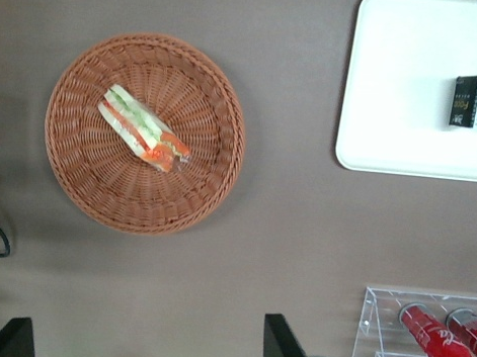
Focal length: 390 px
If I want a cropped picture showing the sandwich without the small black packet at (471, 101), should I cut from the right or left side?
Answer: right
If this photo were mirrored left-to-right, would the sandwich then appear to the left of the small black packet at (471, 101)?
Answer: no
If the left and right halves of the photo were swapped, would the part of the round reddish-brown basket at (94, 194) end up in the left half?
Answer: no
If someone blew on the round reddish-brown basket at (94, 194) from the side facing the middle of the photo, which way would it drift in the image, left or right?
Answer: left
Sliding the cream tray at (403, 93) straight sideways out of the frame, which way is the longer trip, right or left?
Answer: left
